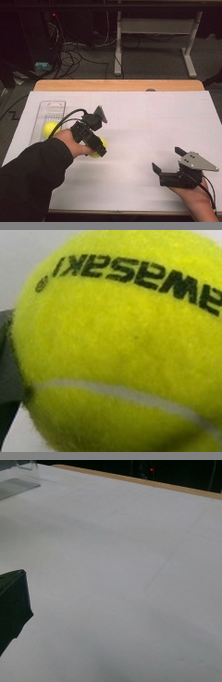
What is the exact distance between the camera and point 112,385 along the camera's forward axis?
2.67 inches

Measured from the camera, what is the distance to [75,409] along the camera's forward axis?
0.235 ft

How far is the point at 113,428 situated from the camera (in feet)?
0.231

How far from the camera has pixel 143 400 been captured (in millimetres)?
68

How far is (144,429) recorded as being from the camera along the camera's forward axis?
0.070m

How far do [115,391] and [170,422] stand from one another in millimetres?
13

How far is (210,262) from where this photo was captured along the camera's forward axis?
0.246 feet

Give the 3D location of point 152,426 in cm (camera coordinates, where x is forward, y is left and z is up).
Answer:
(6.9, -0.9, -1.8)

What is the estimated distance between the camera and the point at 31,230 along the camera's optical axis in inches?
7.00

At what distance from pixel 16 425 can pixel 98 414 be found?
0.135 m

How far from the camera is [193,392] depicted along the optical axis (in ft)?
0.222

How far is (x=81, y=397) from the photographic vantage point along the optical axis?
7.0 centimetres

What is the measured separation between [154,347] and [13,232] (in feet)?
0.452

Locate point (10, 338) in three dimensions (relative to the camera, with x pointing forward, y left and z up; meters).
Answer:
(0.094, 0.028, 0.001)

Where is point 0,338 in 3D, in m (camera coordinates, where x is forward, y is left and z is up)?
(0.092, 0.030, 0.001)
